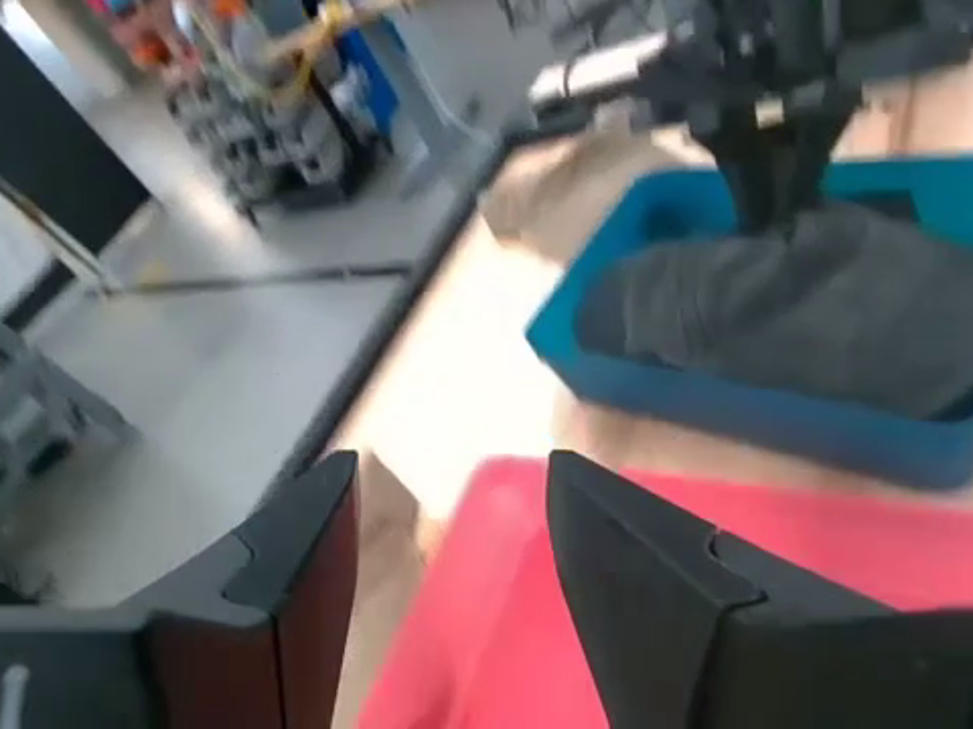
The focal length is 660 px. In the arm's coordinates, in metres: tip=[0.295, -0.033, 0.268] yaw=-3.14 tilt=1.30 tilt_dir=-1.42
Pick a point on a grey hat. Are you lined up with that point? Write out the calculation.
Grey hat: pixel (819, 312)
Spot straight below the gripper: below the image
Offset right in the image ~ 0.133 m
Offset up in the image ~ 0.205 m
Image right, in the arm's axes = (cos(yaw), sin(yaw)) = (cos(-3.14), sin(-3.14)) = (-1.000, -0.002)
Image up, in the arm's axes = (-sin(yaw), cos(yaw)) = (0.002, -1.000)
Move = offset right * image right + offset up * image up = 0.133 * (-1.000, -0.002) + 0.205 * (0.002, -1.000) = (-0.133, -0.205) m
Goal = tip + move = (0.295, -0.033) + (-0.133, -0.205) = (0.162, -0.238) m
Distance to move = sqrt((-0.133)**2 + (-0.205)**2) = 0.244 m
Lined up (within 0.02 m)? 0.244 >= 0.02, so no
